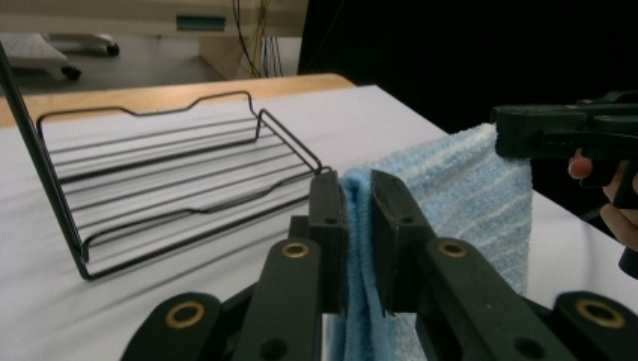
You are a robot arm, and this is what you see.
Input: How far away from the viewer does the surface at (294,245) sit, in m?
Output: Roughly 0.071 m.
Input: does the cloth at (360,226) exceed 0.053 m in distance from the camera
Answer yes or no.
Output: Yes.
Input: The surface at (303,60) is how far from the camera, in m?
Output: Roughly 1.510 m.
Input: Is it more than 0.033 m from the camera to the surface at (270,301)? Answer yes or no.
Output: Yes.
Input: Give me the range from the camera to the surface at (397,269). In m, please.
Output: Roughly 0.074 m.
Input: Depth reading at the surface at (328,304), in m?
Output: Roughly 0.078 m.
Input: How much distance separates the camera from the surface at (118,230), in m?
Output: Roughly 0.251 m.
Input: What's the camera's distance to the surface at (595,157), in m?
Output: Roughly 0.159 m.
